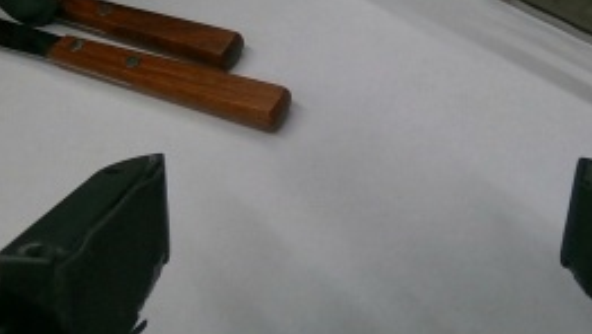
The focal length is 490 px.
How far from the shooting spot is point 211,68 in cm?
18.9

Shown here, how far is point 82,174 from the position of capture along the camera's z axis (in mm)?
166

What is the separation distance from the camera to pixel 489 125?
16.5 centimetres

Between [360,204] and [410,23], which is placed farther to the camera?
[410,23]

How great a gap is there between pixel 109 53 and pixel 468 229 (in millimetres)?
143

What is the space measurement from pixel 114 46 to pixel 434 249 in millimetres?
139

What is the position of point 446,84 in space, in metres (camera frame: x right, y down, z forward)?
(0.056, -0.031, 0.178)

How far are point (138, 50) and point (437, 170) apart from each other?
128 mm

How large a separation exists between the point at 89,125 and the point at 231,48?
2.31 inches

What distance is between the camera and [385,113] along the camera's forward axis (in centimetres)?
17.2

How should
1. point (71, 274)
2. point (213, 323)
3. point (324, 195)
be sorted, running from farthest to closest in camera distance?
point (324, 195) → point (213, 323) → point (71, 274)

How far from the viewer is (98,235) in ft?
0.23

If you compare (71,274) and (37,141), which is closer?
(71,274)

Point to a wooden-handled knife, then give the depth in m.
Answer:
[102, 62], 0.185 m

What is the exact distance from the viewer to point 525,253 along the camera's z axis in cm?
13.8

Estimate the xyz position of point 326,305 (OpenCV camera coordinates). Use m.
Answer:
(0.008, 0.037, 0.134)

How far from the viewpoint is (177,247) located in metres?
0.15

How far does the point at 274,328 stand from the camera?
132 millimetres
